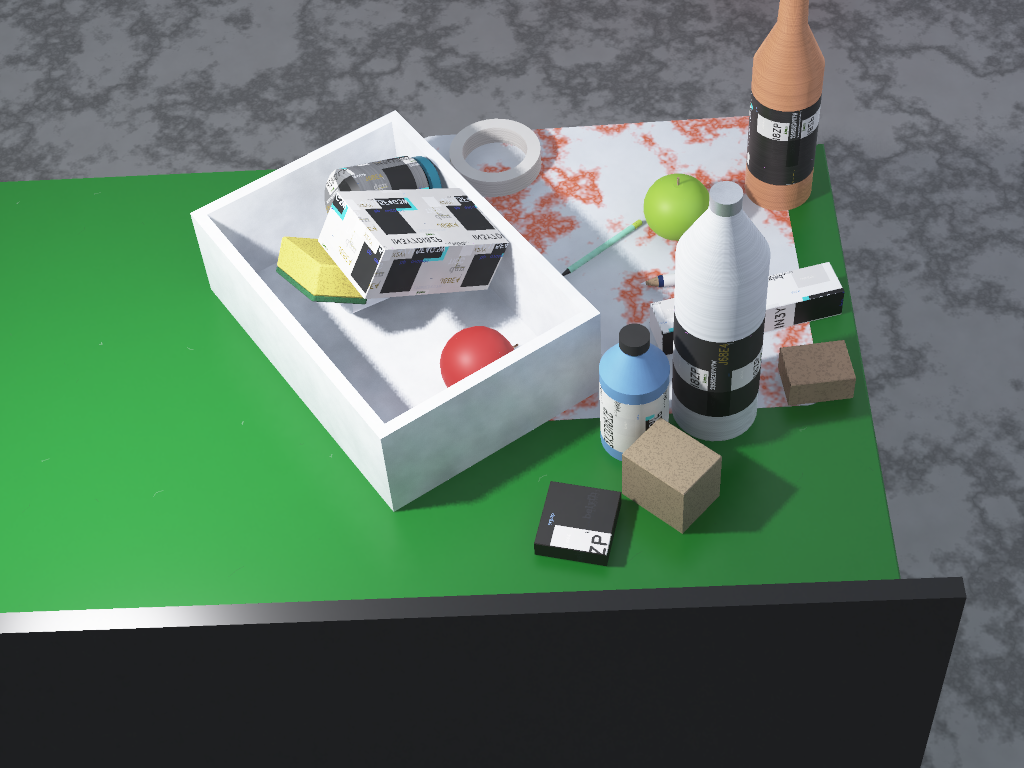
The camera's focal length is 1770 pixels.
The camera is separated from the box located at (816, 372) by 1.8 m.
